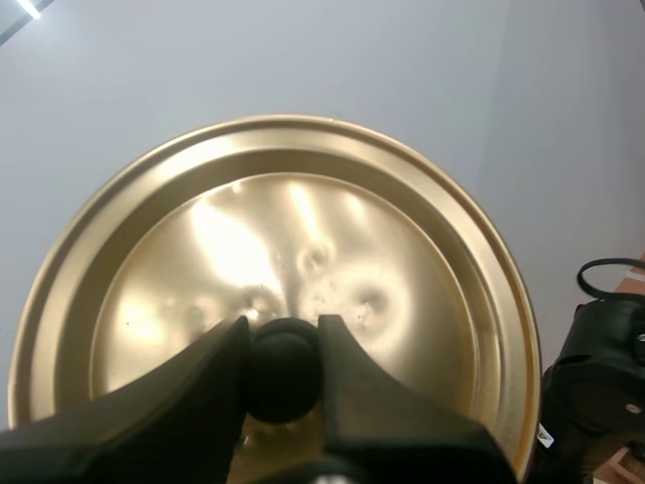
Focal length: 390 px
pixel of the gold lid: column 303, row 232
